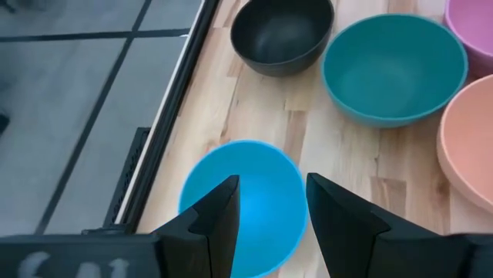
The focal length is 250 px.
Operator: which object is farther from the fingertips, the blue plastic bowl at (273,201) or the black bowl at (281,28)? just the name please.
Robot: black bowl
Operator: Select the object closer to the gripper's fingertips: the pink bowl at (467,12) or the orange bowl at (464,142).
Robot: orange bowl
